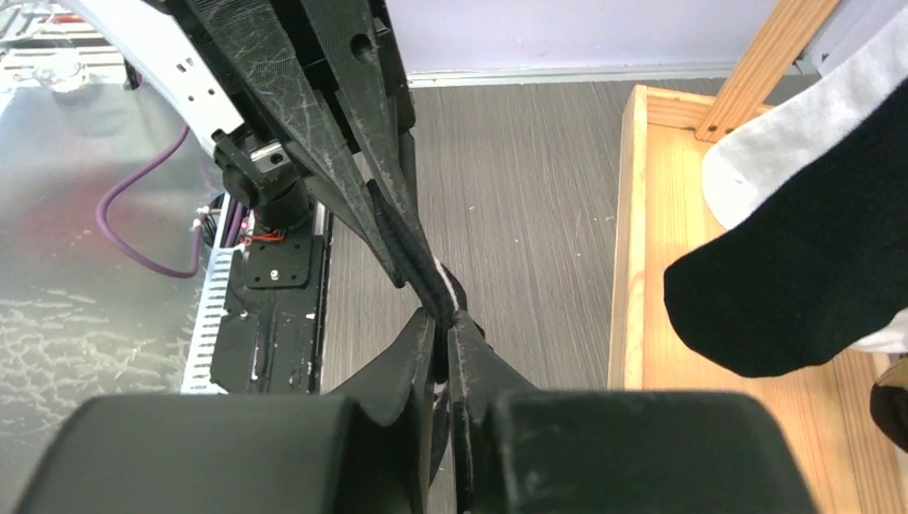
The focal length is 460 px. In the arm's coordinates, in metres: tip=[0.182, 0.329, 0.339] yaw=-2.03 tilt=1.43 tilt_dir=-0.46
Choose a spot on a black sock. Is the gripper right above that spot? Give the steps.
Black sock: pixel (792, 286)
Going straight down, the gripper lands at: (434, 467)
Gap right in the image ≈ 0.167 m
Gap up in the image ≈ 0.041 m
Image right, in the arm's axes = (cos(yaw), sin(yaw)) = (cos(-2.03), sin(-2.03)) = (-0.443, -0.896)
Image up, in the arm's axes = (-sin(yaw), cos(yaw)) = (0.896, -0.443)
Move = gap right × image right + gap up × image up = 0.167 × (-0.443, -0.896) + 0.041 × (0.896, -0.443) = (-0.037, -0.168) m
New position = tip + move = (0.182, 0.329) + (-0.037, -0.168) = (0.145, 0.161) m
Distance to move = √((-0.037)² + (-0.168)²) = 0.172 m
Lined up (within 0.02 m)? 0.172 ≥ 0.02, so no
